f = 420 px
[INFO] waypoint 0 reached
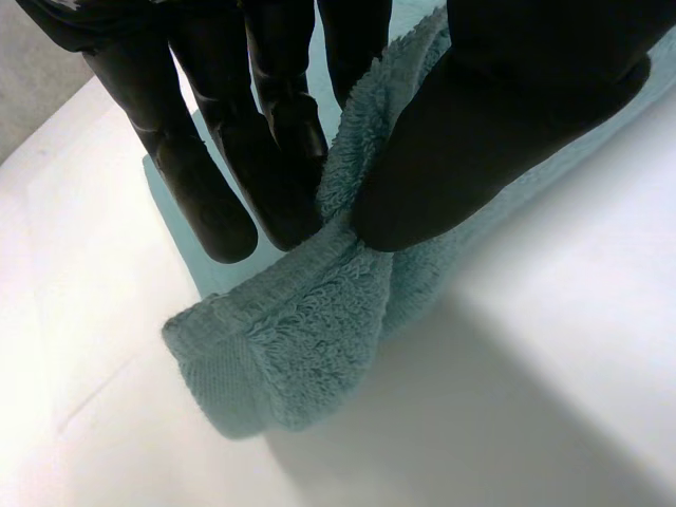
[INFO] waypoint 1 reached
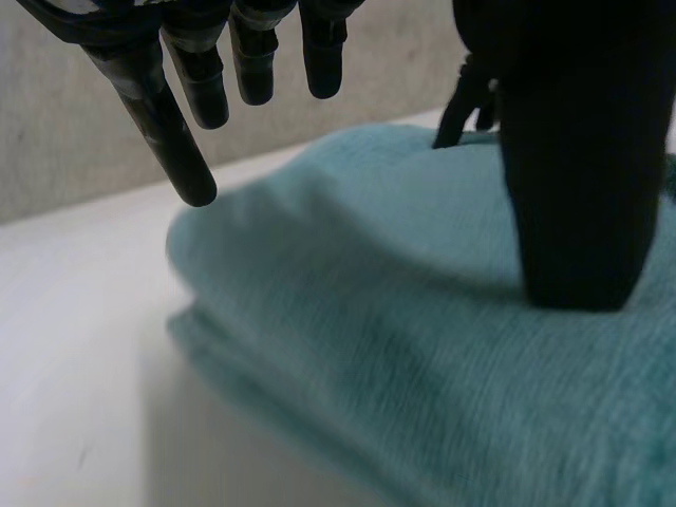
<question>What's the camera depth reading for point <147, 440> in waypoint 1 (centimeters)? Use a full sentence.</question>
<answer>The range from the camera to point <147, 440> in waypoint 1 is 29.5 centimeters.</answer>
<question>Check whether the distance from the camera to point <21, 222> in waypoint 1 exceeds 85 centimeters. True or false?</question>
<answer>False.</answer>
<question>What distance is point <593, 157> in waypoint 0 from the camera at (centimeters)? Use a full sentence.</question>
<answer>The range from the camera to point <593, 157> in waypoint 0 is 20.2 centimeters.</answer>
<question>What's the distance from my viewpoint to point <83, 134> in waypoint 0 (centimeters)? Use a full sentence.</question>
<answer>The estimated depth of point <83, 134> in waypoint 0 from the camera is 52.3 centimeters.</answer>
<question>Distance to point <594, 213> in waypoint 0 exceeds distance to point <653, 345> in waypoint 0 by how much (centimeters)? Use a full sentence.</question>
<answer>Relative to point <653, 345> in waypoint 0, point <594, 213> in waypoint 0 is further back by 3.1 centimeters.</answer>
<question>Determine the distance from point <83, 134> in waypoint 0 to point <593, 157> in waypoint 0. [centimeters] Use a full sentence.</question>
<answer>The vector from point <83, 134> in waypoint 0 to point <593, 157> in waypoint 0 has a length of 56.2 centimeters.</answer>
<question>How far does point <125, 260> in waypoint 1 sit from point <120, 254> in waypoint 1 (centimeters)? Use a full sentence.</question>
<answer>The Euclidean distance from point <120, 254> in waypoint 1 to point <125, 260> in waypoint 1 measures 1.4 centimeters.</answer>
